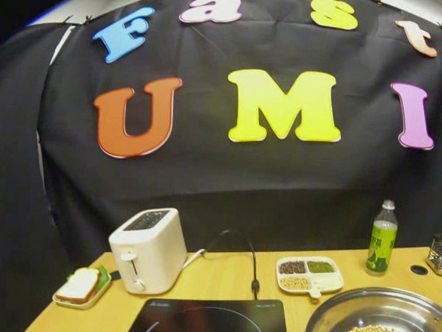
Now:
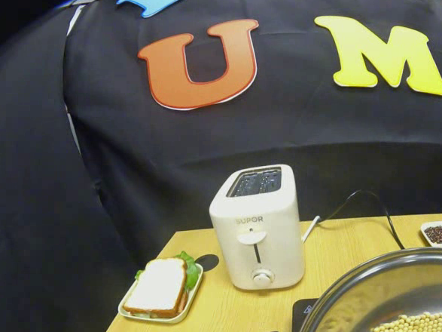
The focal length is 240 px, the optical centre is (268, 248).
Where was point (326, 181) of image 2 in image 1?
[211, 221]
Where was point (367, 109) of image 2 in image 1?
[254, 160]
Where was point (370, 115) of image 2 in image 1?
[257, 166]
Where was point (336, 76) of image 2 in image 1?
[231, 132]
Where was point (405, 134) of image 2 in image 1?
[285, 181]
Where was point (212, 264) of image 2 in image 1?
[118, 276]
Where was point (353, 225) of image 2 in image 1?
[227, 258]
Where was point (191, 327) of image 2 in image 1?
[96, 313]
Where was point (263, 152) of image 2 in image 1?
[168, 197]
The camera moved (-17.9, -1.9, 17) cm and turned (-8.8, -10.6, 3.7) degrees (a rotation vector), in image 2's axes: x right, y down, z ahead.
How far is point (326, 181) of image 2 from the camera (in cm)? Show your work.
Match in image 1: (211, 221)
Lens distortion: too large to triangulate
Depth by eye ≈ 55.2 cm
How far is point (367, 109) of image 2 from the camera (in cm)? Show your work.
Match in image 1: (254, 160)
Lens distortion: too large to triangulate
Depth by eye ≈ 43.3 cm
